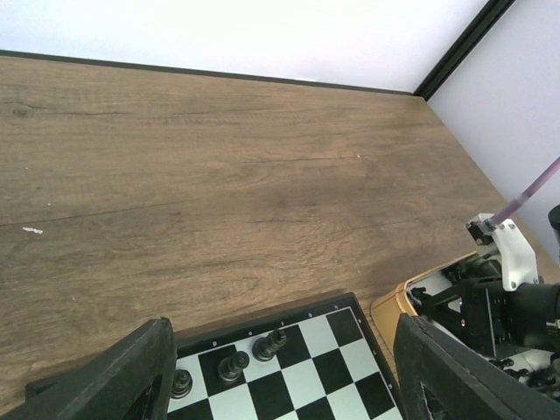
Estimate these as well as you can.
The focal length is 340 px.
In image terms, is the board at pixel (329, 374) left of the end effector? Answer in JSON.
Answer:
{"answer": false}
does the pawn at pixel (265, 347) fall within 30 centimetres of gripper tips
Answer in JSON.
Answer:
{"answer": true}
Tell me the along-axis distance from the gripper's tips to the board at pixel (329, 374). [centimetres] Answer in JSON.
Answer:
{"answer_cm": 14.1}
